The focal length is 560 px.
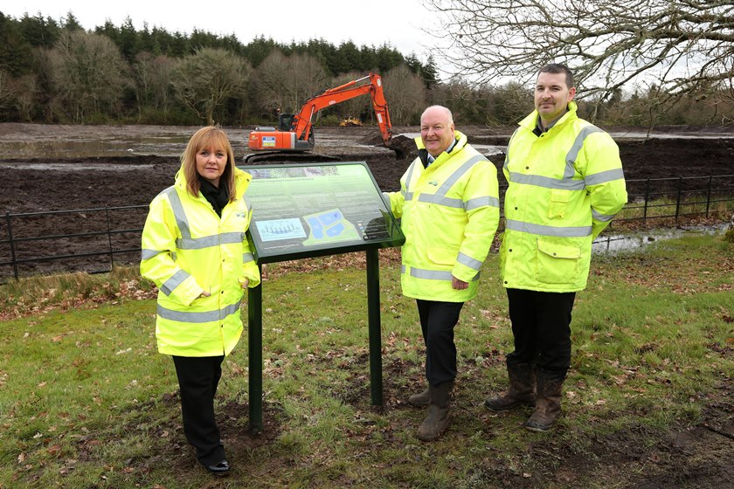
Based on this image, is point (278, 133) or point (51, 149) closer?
point (278, 133)

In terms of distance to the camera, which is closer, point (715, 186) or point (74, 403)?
point (74, 403)

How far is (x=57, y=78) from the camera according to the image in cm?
5972

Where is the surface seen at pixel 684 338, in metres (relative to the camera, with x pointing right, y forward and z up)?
(3.22, 5.71, -0.95)

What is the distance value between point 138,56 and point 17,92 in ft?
56.1

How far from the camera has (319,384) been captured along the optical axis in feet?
16.1

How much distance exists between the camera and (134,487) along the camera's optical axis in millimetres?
3531

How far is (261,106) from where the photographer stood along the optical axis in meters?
67.9

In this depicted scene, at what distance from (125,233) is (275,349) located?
8.57 metres

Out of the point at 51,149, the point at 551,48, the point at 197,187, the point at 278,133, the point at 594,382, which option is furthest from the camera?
the point at 51,149

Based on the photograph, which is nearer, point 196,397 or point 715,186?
point 196,397

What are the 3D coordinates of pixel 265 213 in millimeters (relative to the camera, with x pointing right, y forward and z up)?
(-717, 3963, 219)

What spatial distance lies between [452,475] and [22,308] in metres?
7.19

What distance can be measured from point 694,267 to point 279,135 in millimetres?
17722

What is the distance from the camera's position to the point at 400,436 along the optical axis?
4027mm

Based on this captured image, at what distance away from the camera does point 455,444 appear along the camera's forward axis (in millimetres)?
3900

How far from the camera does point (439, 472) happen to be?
140 inches

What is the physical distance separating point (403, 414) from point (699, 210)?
15.4 m

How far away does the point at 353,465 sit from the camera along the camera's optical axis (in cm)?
367

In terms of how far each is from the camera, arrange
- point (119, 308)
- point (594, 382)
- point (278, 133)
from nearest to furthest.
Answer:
point (594, 382), point (119, 308), point (278, 133)

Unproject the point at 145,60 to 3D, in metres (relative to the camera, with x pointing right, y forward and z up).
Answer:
(-27.05, 68.69, 22.46)

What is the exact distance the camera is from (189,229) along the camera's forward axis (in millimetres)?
3324

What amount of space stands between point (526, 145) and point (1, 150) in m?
34.7
